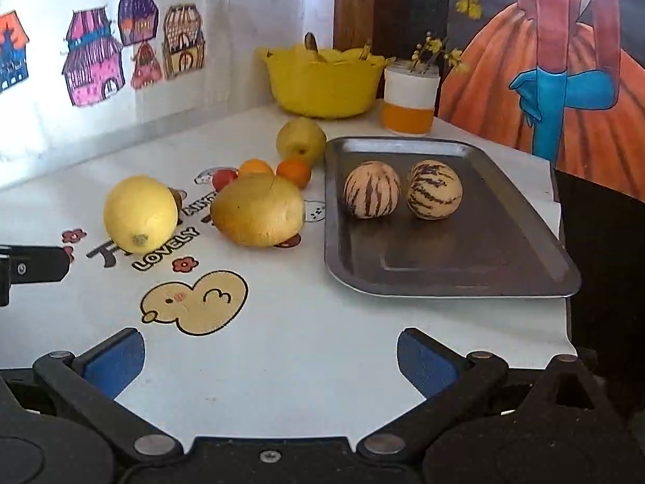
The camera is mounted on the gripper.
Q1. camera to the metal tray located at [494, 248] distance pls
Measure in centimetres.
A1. 28.3 cm

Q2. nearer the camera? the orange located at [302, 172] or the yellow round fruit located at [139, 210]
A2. the yellow round fruit

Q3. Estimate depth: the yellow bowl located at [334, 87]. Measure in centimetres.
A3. 52.3 cm

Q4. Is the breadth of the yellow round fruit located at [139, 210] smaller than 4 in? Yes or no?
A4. yes

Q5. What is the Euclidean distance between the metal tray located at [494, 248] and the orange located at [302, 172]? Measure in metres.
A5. 0.187 m

